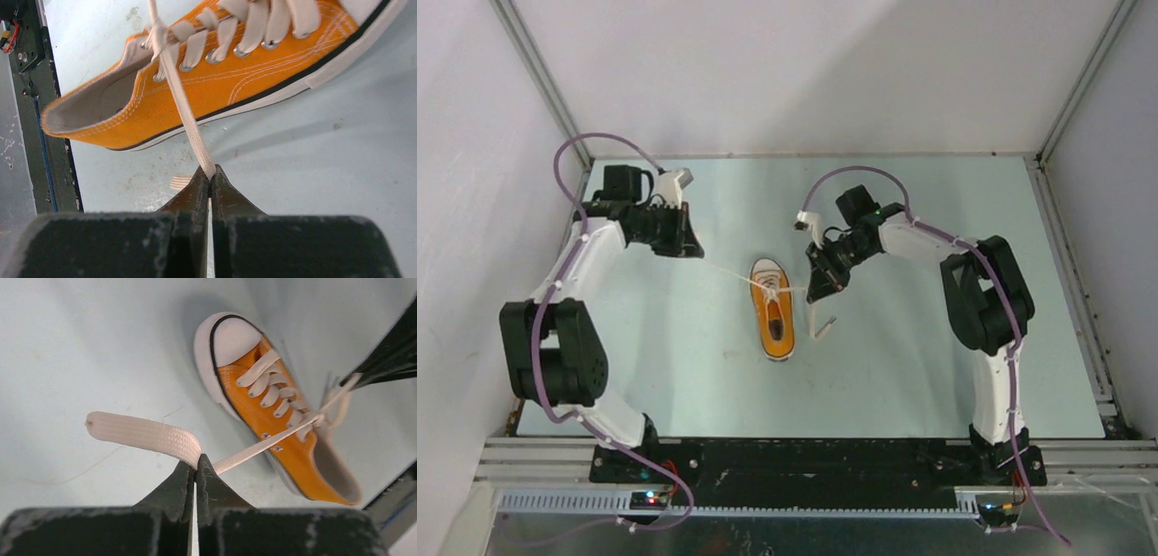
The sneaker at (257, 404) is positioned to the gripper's right.
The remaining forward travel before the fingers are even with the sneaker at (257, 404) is 4 inches.
